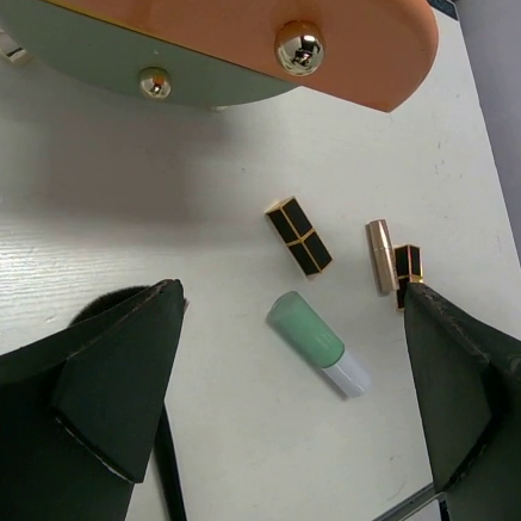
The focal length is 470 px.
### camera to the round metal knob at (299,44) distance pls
Roughly 0.199 meters from the viewpoint.

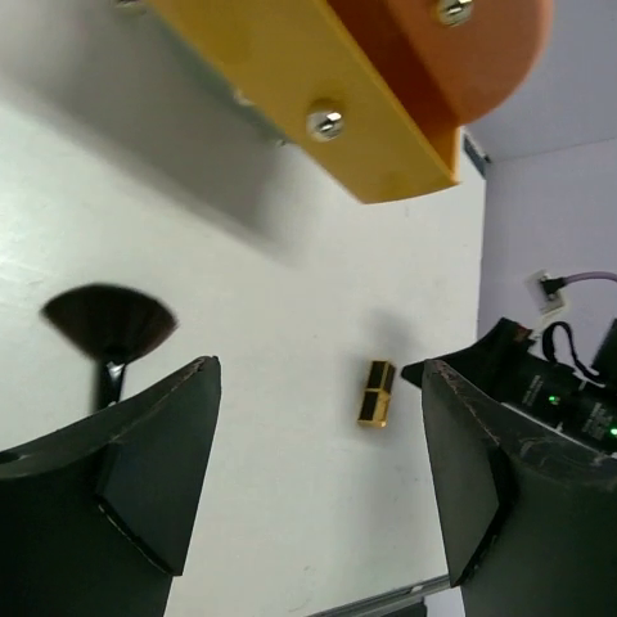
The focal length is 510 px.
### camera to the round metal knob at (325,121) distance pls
Roughly 0.288 meters from the viewpoint.

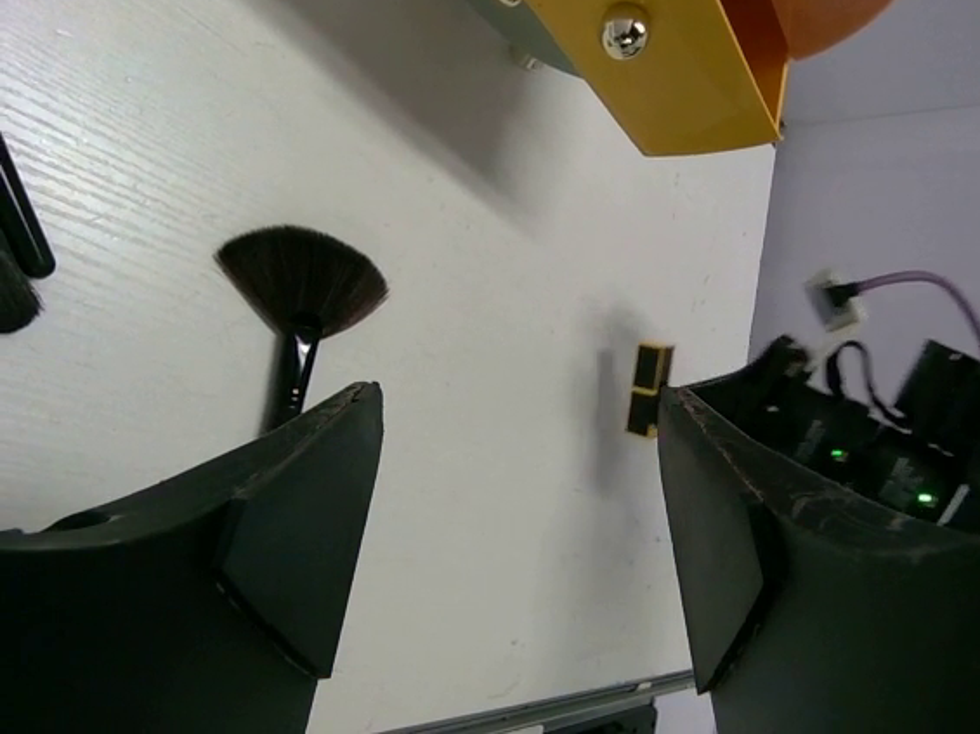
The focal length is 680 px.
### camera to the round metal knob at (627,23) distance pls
Roughly 0.285 meters from the viewpoint.

